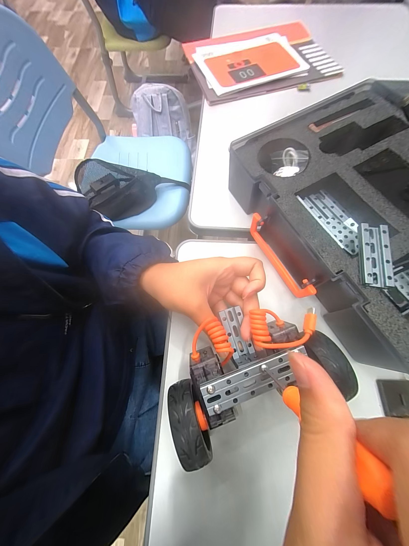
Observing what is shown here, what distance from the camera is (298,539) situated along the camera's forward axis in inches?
2.49

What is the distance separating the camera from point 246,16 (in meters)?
0.54

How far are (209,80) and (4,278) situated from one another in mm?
489

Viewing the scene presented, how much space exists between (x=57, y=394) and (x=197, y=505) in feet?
0.59

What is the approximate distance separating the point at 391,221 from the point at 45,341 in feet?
1.27

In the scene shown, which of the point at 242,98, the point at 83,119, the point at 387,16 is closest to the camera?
the point at 242,98

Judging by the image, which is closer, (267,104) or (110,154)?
(267,104)

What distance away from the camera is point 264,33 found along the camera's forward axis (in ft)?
1.44

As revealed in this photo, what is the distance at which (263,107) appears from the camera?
1.322 feet

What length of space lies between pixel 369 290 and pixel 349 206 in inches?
4.34

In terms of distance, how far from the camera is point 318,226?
207mm

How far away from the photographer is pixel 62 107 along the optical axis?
579 millimetres

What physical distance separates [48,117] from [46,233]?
0.60 meters

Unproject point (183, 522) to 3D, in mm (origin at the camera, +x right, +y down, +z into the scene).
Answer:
(-19, 228, 177)

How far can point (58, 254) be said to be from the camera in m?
0.23

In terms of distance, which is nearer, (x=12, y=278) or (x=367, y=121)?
(x=12, y=278)

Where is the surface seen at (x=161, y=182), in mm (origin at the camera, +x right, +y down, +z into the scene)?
(-139, -294, 628)

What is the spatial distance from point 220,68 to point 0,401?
0.62 metres

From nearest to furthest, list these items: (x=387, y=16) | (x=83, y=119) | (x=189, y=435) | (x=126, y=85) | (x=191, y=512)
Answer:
(x=189, y=435)
(x=191, y=512)
(x=387, y=16)
(x=83, y=119)
(x=126, y=85)

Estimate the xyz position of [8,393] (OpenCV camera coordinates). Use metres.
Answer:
(-0.173, 0.106, 0.171)

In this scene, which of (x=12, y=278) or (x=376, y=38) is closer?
(x=12, y=278)

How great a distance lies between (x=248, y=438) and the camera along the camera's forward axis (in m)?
0.20

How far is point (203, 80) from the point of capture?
0.40 metres
